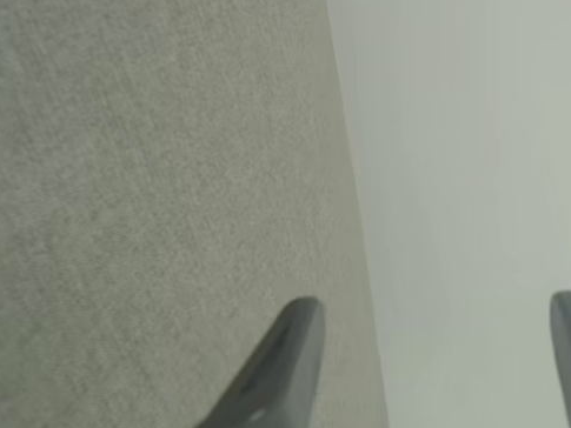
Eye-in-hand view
1. Which one is less deep in the scene, the spot at pixel 415,119 or the spot at pixel 41,361? Answer in JSON.
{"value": "spot at pixel 41,361"}
2. Of the spot at pixel 158,422 and the spot at pixel 74,176, which one is farther from the camera? Answer in JSON.
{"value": "spot at pixel 158,422"}
3. Is the spot at pixel 456,231 less than 100 centimeters out from the lens? Answer in JSON.
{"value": true}
